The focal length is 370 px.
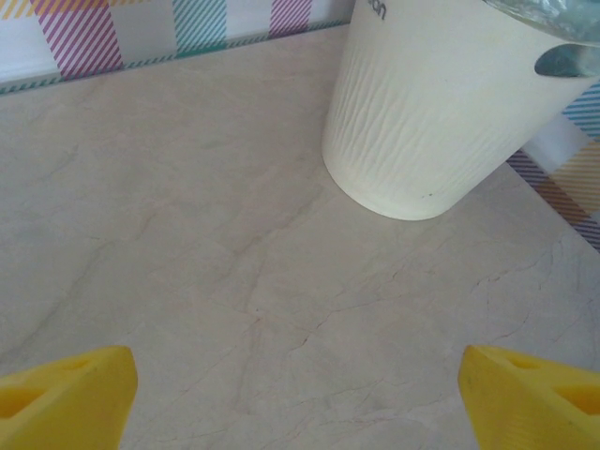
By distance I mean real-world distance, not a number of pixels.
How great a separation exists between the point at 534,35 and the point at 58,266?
0.47m

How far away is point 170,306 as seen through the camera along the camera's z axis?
380 millimetres

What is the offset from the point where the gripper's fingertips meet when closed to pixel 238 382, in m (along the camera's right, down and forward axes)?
(-0.055, 0.115, 0.262)

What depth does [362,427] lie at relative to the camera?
1.160 ft

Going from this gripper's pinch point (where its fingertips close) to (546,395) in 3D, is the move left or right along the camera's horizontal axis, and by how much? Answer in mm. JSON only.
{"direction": "right", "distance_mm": 44}

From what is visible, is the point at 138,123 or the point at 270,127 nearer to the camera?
the point at 138,123

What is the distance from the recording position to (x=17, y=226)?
392 mm

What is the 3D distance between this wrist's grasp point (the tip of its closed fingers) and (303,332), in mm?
308

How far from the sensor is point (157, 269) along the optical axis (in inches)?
15.62

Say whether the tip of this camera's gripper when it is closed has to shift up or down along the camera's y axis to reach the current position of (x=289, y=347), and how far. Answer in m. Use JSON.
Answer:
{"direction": "down", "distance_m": 0.090}

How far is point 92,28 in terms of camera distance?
0.50m

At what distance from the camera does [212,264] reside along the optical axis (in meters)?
0.41

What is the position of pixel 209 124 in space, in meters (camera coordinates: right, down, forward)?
(-0.120, -0.144, 0.519)

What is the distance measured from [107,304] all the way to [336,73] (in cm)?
50.5

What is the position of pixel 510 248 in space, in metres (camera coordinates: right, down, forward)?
(0.298, 0.031, 0.505)

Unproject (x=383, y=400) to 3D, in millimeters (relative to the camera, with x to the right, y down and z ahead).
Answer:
(90, 177, 370)

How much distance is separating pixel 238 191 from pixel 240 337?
0.18 meters

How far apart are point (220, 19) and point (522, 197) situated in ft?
1.82

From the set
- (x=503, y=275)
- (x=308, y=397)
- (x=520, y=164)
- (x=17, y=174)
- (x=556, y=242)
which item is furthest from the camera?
(x=520, y=164)

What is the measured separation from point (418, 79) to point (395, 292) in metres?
0.24

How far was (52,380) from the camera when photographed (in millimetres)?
71

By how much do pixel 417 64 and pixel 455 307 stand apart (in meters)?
0.28

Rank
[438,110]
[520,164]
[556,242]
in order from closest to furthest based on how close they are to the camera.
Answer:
1. [438,110]
2. [556,242]
3. [520,164]

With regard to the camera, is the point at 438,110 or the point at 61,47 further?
the point at 61,47

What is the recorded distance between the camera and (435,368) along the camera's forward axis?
1.303 feet

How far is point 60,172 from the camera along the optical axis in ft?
1.43

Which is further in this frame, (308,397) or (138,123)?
(138,123)
